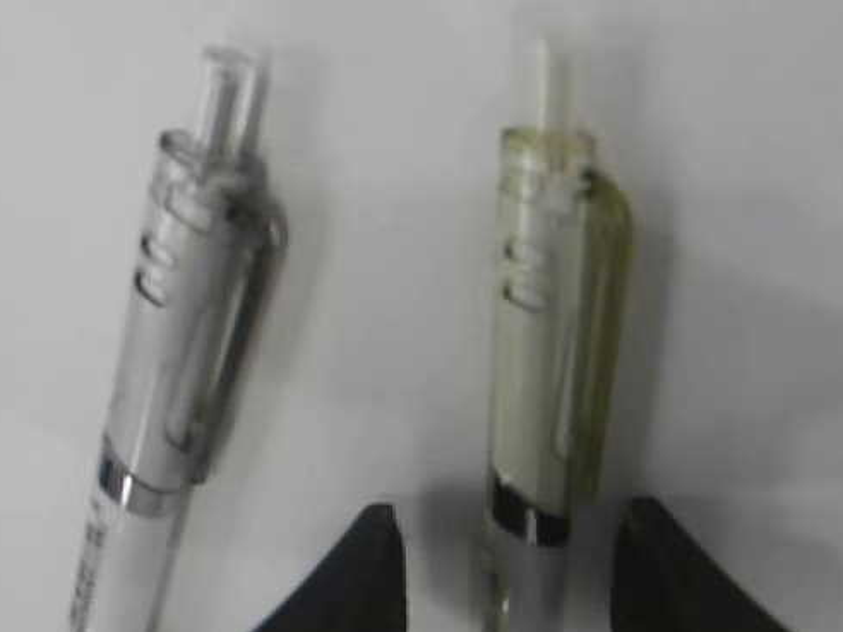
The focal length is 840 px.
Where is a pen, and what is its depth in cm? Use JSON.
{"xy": [564, 214], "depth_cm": 9.6}
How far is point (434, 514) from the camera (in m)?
0.122
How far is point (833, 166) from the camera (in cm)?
9.7
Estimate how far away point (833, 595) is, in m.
0.118
